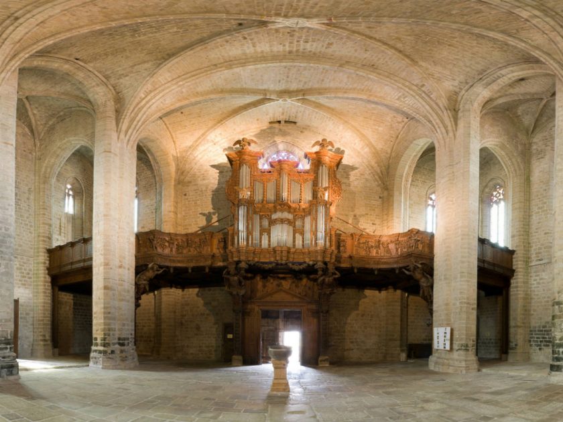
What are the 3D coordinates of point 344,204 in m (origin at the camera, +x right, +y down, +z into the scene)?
(2.60, -0.26, 23.67)

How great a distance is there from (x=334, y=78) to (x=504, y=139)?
21.3 feet

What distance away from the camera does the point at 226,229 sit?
2203 cm

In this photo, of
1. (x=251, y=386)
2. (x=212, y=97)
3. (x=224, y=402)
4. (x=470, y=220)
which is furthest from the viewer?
(x=212, y=97)

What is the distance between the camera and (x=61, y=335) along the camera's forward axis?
22375 mm

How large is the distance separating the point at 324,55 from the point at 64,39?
7.37 metres

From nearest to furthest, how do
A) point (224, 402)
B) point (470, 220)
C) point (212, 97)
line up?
point (224, 402)
point (470, 220)
point (212, 97)

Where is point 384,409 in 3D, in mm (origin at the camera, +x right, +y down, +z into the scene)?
(1841, 3556, 10336)

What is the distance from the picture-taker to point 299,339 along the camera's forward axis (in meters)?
24.1

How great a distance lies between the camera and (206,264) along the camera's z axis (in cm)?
1952

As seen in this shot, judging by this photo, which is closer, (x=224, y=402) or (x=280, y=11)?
(x=224, y=402)

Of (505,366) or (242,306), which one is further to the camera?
(242,306)

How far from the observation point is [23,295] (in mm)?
20562

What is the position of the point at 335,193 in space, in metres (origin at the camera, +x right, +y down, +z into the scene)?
(1.84, -0.58, 19.73)

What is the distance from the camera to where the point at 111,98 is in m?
17.7

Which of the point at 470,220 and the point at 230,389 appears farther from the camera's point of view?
the point at 470,220

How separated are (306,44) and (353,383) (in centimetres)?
951

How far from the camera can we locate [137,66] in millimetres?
16922

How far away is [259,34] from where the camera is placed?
16141mm

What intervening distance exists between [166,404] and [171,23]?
31.1ft

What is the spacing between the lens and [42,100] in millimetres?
19656

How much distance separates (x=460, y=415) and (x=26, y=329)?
53.0 ft

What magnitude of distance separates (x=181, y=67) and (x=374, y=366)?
1154 centimetres
